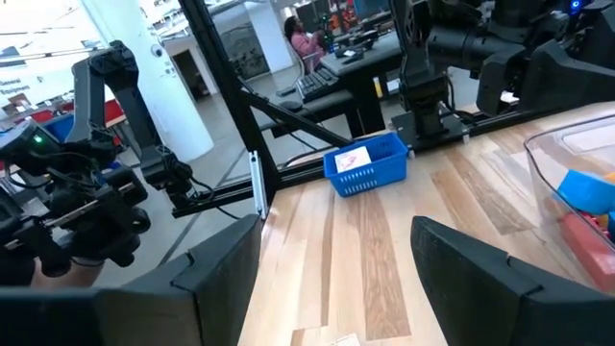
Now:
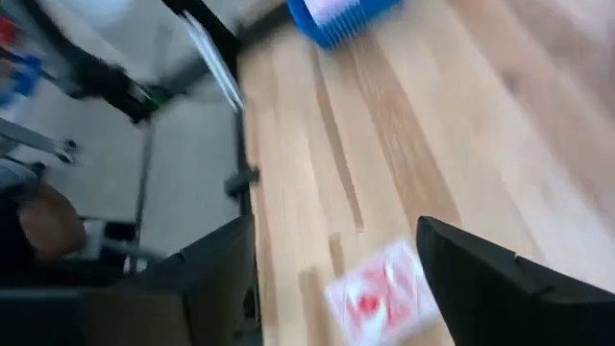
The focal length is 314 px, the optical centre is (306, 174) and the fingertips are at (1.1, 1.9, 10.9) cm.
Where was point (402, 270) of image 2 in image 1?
out of view
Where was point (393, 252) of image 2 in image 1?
[344, 341]
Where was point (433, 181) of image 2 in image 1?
[395, 299]
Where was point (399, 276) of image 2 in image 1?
out of view
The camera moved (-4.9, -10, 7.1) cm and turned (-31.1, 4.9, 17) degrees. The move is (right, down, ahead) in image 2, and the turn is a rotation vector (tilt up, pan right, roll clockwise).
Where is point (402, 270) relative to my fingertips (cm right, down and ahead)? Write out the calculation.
Same point in image 1: out of view, so can't triangulate
Estimated depth ≈ 27.7 cm
Right of the camera = (x − centre x) × depth / focal length = (402 − 306) × 27.7 / 314 = 8.5 cm
Down from the camera = (y − centre y) × depth / focal length = (270 − 174) × 27.7 / 314 = 8.5 cm
From the fingertips = (right, down, depth) − fingertips = (8.5, 8.5, 27.7) − (1.1, 1.9, 10.9) = (7.4, 6.6, 16.8) cm
Between the fingers? no
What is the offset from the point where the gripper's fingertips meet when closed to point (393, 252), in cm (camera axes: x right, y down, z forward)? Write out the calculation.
Same point in image 1: (344, 341)
Lens distortion: small
Corrected for the turn = (344, 341) rotated by (31.1, -4.9, -17) degrees = (332, 147)
Shift in y = 147 − 252 = -105 px
Pixels from centre = 147 − 174 = -27 px
Depth = (focal length × move down − pixels from centre × move ahead) / shift = (314 × (-10) − (-27) × 7.1) / (-105) = (-3140 − (-191.7)) / (-105) = -2948.3 / (-105) = 28.1 cm
Right of the camera = (x − centre x) × depth / focal length = (393 − 306) × 28.1 / 314 = 7.8 cm
Down from the camera = (y − centre y) × depth / focal length = (252 − 174) × 28.1 / 314 = 7.0 cm
From the fingertips = (right, down, depth) − fingertips = (7.8, 7.0, 28.1) − (1.1, 1.9, 10.9) = (6.7, 5.1, 17.2) cm
Between the fingers? no
